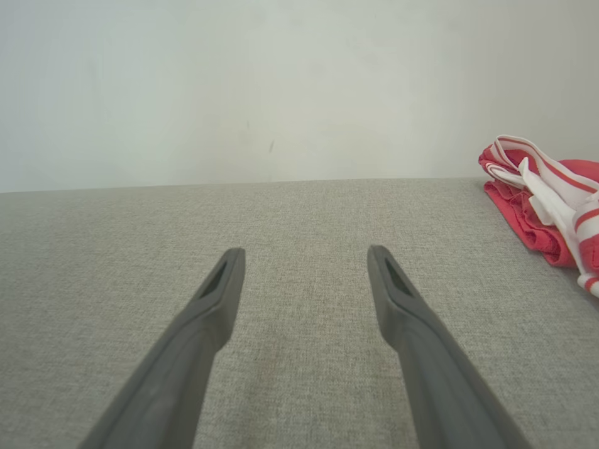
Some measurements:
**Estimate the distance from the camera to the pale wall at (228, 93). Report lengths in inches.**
about 18.8 inches

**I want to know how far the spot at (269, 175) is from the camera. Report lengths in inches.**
about 20.6 inches

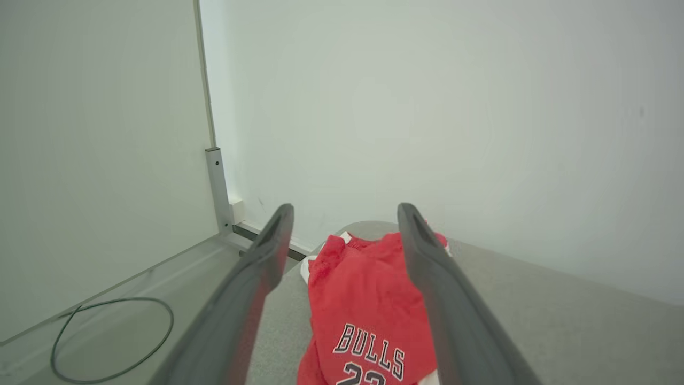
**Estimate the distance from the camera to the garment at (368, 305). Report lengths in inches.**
about 9.8 inches

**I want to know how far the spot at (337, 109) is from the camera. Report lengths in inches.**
about 25.0 inches

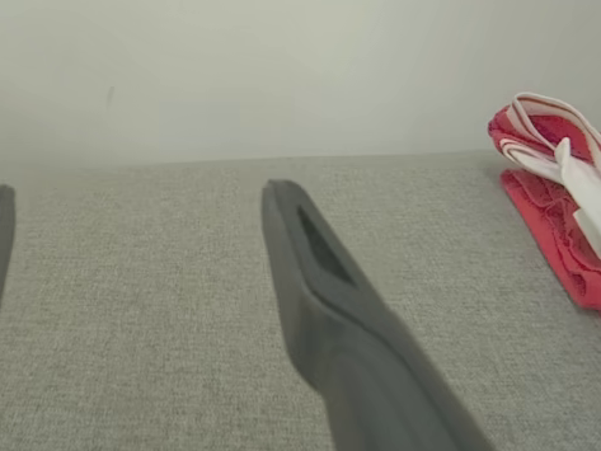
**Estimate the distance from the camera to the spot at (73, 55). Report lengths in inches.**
about 19.7 inches

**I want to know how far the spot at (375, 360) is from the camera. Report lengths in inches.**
about 3.2 inches

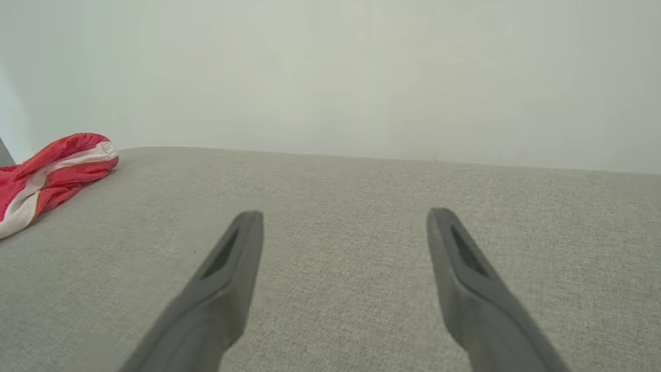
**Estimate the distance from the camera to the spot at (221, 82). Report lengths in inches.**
about 26.2 inches

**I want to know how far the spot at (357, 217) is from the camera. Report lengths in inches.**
about 11.4 inches

